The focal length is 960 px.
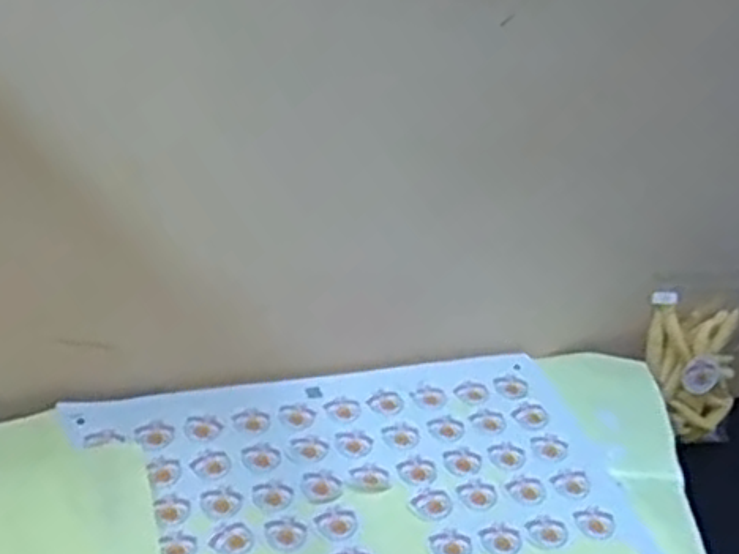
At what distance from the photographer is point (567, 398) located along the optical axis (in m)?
0.653

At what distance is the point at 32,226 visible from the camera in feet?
1.730

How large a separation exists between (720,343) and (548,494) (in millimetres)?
230

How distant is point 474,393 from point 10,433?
0.296m

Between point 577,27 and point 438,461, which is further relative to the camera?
point 438,461

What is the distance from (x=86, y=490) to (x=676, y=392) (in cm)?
43.6

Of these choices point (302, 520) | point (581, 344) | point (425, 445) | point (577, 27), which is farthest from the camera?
point (581, 344)

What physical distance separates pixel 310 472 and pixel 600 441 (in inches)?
7.58

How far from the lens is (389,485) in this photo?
22.58 inches

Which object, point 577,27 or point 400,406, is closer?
point 577,27

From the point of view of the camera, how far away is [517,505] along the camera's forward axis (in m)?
0.571

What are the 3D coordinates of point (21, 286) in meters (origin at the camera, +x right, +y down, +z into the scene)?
(-0.201, 0.006, 0.553)

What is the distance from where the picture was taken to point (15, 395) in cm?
60.0

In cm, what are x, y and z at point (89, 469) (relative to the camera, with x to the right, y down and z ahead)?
(-16.0, 11.0, 54.5)

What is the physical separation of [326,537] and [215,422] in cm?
11.1

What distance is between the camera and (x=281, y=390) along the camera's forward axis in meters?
0.630

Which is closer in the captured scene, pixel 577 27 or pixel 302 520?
pixel 577 27

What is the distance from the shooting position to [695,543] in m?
0.556

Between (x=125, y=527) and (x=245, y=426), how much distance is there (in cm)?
10.8

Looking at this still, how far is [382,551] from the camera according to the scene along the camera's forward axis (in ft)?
1.751

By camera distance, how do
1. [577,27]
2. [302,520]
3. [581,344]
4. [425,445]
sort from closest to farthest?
[577,27] < [302,520] < [425,445] < [581,344]

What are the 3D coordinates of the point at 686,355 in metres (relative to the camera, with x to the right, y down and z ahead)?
(0.238, 0.059, 0.722)

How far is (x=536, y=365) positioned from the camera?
682 millimetres
